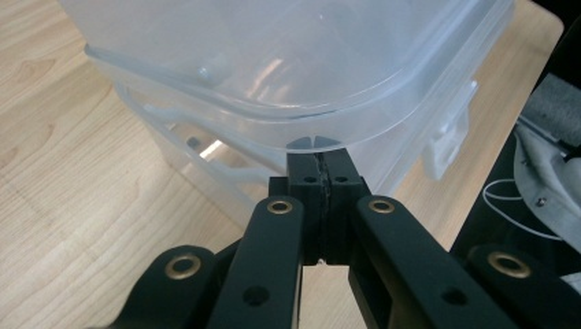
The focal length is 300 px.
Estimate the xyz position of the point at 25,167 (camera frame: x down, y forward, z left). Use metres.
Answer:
(0.003, 0.252, 0.226)

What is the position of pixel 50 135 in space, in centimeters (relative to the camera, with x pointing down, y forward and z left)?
(-2.7, 26.6, 21.7)

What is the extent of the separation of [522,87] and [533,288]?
0.432m

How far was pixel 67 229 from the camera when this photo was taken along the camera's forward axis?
0.780 feet

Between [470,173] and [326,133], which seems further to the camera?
[470,173]

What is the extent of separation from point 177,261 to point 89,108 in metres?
0.286

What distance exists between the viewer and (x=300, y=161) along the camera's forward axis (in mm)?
100

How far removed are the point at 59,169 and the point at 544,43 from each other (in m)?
0.614

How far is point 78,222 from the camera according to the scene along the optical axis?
24.1 cm

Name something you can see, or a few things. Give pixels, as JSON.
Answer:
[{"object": "lid", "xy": [274, 62]}]

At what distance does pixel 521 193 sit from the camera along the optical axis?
0.339 m

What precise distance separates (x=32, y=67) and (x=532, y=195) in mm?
539

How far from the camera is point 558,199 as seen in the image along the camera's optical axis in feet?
0.976

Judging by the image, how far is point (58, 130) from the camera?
0.882ft

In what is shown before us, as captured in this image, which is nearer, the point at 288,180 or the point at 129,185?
the point at 288,180

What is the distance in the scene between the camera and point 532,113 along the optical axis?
123.9cm

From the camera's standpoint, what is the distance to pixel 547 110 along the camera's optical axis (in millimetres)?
1258

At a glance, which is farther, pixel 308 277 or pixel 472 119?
pixel 472 119
